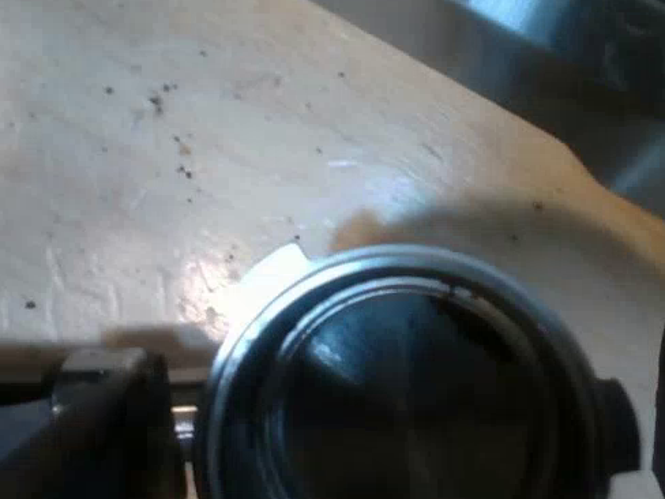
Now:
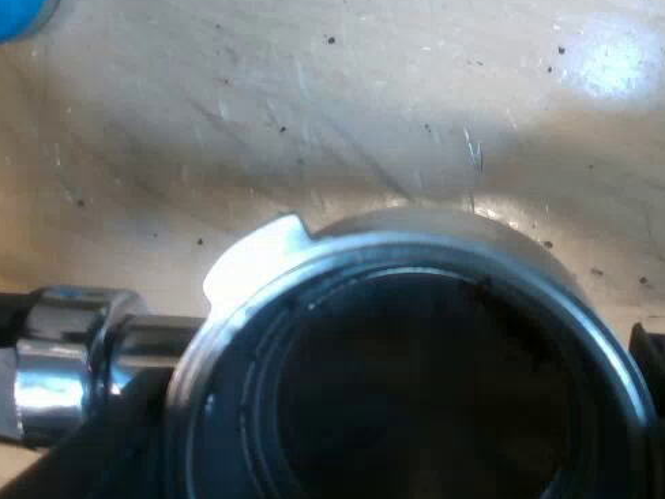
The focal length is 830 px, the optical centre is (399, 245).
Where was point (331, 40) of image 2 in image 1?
[28, 304]
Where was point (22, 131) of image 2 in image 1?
out of view
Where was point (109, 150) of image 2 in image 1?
out of view
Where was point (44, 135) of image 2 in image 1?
out of view
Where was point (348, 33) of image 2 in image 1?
[52, 303]
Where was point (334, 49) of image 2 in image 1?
[29, 316]
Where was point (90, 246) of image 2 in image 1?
out of view
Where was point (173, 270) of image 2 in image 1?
out of view
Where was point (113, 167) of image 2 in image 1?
out of view
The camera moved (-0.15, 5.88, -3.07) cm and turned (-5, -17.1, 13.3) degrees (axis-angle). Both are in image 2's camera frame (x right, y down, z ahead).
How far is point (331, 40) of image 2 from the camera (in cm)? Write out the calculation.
Same point in image 1: (28, 304)
Lens distortion: small
Without the rotation = (28, 304) rotated by (5, 17.1, -13.3) degrees = (310, 279)
Shift in y = 279 - 40 = 239 px
Pixels from centre = 279 - 245 = 34 px
Depth = (focal length * move down - pixels from centre * move ahead) / shift = (830 * 5.88 - 34 * (-3.07)) / 239 = (4880.4 - (-104.38)) / 239 = 4984.78 / 239 = 20.9 cm
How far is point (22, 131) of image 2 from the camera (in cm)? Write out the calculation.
Same point in image 1: out of view, so can't triangulate
Estimated depth ~ 25.3 cm
